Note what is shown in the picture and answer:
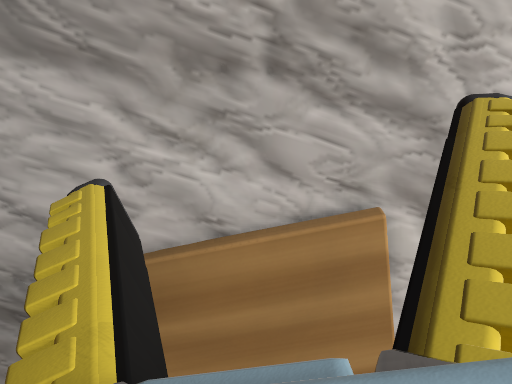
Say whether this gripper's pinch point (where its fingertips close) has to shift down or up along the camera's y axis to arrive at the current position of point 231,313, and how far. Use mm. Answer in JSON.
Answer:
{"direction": "down", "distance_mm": 91}

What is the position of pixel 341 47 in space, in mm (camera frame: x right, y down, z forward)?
(48, -81, 241)

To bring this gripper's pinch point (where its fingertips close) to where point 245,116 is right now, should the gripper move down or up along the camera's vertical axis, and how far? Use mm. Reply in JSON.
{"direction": "up", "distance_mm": 42}

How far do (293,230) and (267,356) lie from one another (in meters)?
0.112

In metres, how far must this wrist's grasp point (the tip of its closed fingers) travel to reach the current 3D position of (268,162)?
0.141

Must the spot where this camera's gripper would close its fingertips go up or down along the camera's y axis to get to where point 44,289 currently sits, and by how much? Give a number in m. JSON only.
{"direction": "down", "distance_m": 0.026}

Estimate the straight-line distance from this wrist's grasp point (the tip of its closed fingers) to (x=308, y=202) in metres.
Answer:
0.153

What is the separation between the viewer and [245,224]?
0.952 feet

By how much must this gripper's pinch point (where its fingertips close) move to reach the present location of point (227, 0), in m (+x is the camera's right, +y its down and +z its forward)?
(-0.022, -0.096, 0.086)

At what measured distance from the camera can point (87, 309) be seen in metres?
0.088

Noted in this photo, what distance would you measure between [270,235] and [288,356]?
0.358 feet

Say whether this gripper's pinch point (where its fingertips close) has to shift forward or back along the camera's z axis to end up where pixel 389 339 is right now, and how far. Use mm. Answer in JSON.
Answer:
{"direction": "forward", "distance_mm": 185}

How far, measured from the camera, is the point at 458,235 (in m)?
0.077

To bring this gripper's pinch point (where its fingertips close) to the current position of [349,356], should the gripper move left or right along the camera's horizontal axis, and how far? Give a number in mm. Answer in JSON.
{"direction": "right", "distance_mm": 65}

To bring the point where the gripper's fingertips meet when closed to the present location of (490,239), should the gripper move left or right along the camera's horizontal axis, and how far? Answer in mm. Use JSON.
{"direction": "right", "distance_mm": 33}

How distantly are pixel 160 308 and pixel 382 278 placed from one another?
0.156m

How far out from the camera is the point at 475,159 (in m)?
0.094

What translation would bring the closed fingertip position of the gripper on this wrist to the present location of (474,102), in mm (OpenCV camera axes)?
(51, -20, -25)

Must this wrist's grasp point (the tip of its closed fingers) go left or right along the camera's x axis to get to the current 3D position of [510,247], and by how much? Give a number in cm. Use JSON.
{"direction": "right", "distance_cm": 3.4}

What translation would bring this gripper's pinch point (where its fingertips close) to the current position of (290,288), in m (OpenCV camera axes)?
(0.017, 0.072, 0.159)
